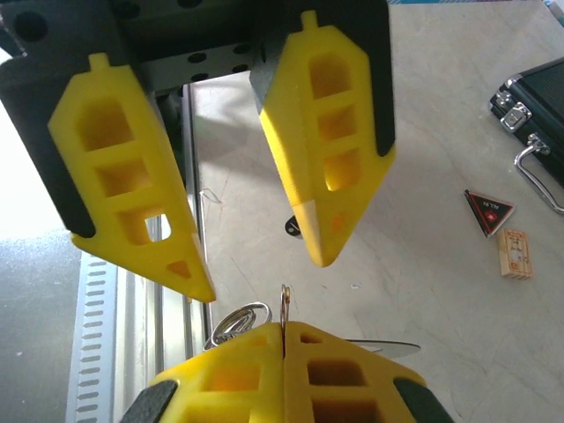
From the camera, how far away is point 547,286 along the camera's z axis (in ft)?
1.35

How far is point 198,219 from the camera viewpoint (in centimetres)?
41.9

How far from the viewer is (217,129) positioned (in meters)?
0.48

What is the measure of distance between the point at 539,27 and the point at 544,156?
345 mm

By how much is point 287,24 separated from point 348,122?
0.03m

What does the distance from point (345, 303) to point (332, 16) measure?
34.4cm

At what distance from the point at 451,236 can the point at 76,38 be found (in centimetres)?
45.1

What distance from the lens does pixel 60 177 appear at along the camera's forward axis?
77mm

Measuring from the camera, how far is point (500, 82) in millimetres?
572

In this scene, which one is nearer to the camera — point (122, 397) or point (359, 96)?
point (359, 96)

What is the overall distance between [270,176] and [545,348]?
371mm

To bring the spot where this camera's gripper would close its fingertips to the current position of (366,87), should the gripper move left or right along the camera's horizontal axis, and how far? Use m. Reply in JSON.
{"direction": "right", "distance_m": 0.021}

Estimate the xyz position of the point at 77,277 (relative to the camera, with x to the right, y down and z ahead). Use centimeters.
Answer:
(-22.0, 7.1, 37.8)

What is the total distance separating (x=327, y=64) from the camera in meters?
0.09

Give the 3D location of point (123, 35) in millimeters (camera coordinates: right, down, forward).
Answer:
(-38, -43, 84)

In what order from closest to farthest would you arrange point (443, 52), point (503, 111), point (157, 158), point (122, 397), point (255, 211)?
point (157, 158)
point (122, 397)
point (255, 211)
point (503, 111)
point (443, 52)

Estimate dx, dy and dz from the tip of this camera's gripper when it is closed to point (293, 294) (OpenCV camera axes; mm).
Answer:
(15, 56, 294)

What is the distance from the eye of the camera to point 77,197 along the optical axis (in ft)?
0.26

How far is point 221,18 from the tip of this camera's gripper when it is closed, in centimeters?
9.3

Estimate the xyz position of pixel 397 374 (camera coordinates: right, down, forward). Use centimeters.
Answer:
(2.2, 3.0, 6.4)

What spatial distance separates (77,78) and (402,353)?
0.39 m

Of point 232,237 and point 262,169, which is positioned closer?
point 232,237

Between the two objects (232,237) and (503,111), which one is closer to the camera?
(232,237)

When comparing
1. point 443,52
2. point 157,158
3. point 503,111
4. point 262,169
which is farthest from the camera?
point 443,52

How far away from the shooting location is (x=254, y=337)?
3.22 inches

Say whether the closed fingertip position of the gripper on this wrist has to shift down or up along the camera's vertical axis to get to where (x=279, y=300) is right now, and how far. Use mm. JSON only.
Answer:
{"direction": "down", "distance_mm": 62}

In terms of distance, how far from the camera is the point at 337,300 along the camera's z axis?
38.7 cm
